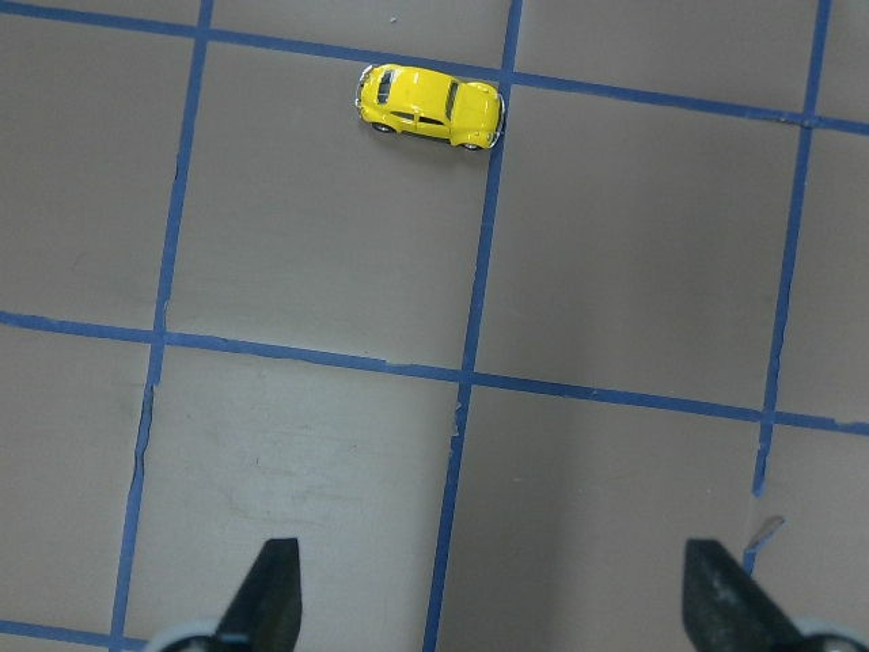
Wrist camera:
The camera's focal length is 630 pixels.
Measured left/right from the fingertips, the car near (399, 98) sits 4.3 cm to the left.
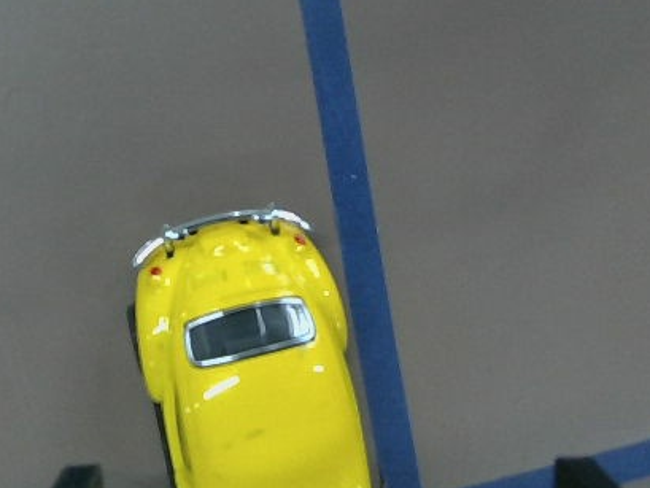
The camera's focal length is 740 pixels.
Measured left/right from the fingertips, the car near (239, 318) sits 1.8 cm to the left.
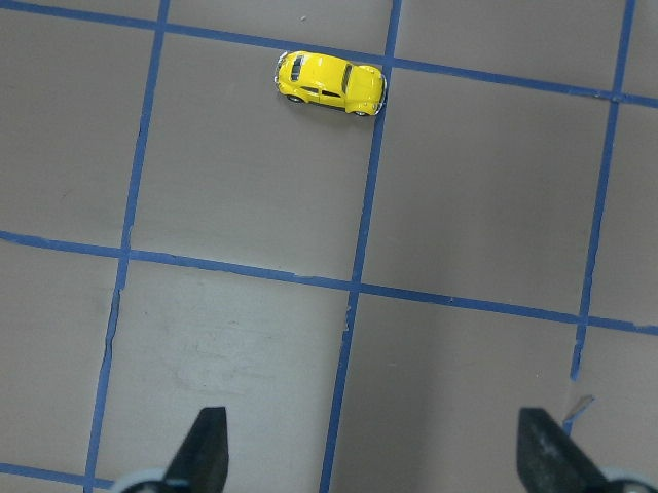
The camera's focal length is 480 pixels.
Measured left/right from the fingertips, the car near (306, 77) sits 3.9 cm to the left.
